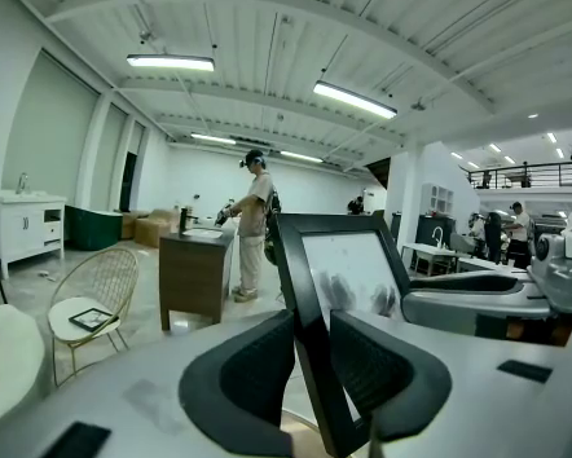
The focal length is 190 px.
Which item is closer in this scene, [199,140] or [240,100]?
[240,100]

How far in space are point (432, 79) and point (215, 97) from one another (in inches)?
122.44

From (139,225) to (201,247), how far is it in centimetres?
294.7

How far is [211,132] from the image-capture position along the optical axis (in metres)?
4.449

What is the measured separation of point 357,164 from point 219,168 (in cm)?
360.4

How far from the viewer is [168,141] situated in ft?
15.199

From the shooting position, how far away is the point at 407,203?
121.38 inches

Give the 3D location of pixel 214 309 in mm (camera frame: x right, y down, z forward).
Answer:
(-525, 587, 1354)

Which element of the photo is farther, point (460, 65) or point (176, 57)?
point (176, 57)

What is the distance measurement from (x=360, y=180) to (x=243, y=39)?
13.769ft

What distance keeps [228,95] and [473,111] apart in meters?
3.708

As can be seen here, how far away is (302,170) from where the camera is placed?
4883 mm

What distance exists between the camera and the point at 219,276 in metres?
1.332

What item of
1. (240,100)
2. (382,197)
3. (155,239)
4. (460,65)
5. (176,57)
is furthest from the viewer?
(382,197)

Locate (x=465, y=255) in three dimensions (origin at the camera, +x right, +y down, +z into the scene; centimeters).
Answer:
(258.9, 43.2, 218.3)

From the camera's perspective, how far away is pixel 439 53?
117.4cm

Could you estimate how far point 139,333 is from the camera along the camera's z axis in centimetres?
120.5

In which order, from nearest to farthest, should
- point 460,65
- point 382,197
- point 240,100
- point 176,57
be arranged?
point 460,65
point 176,57
point 240,100
point 382,197

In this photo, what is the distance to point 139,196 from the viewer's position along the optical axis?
4.201 meters

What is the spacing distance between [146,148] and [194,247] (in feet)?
14.539

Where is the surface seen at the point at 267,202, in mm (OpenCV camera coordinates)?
(-194, -270, 1993)

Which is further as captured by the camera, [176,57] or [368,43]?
[176,57]

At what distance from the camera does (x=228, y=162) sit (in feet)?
16.100
